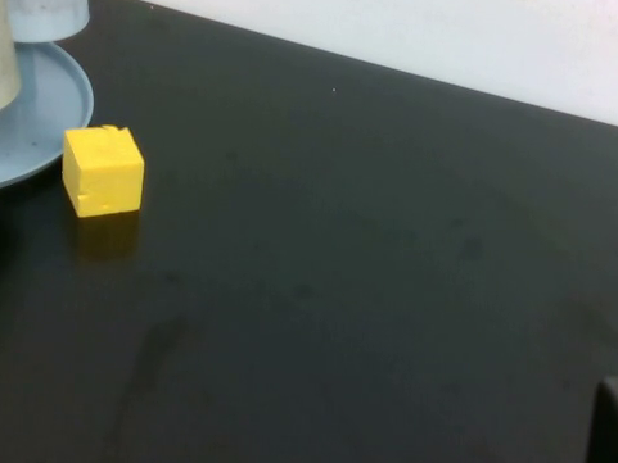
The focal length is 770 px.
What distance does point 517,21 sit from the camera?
51.5cm

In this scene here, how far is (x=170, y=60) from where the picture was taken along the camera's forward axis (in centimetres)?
48.2

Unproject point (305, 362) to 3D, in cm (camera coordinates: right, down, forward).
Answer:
(-0.2, 5.8, 34.3)

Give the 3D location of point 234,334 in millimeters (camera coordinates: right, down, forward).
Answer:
(-33, 45, 345)

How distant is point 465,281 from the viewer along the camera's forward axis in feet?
1.331

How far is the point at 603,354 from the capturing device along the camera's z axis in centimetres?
39.3

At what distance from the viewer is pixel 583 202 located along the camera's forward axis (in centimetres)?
48.5

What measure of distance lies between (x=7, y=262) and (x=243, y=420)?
0.124 meters

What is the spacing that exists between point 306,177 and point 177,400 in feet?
0.534

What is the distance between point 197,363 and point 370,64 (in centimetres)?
28.6

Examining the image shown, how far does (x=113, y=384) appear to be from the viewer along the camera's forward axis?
1.027ft

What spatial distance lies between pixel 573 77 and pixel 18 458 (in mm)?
430

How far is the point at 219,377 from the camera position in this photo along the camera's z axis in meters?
0.327

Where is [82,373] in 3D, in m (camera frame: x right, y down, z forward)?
(-0.089, 0.056, 0.313)

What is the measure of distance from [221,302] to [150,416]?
0.067 metres

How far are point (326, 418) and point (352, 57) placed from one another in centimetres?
29.8

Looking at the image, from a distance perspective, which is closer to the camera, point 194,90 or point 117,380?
point 117,380

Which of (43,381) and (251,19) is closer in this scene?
(43,381)

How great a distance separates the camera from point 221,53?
1.646 feet

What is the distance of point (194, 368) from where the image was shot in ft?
1.073
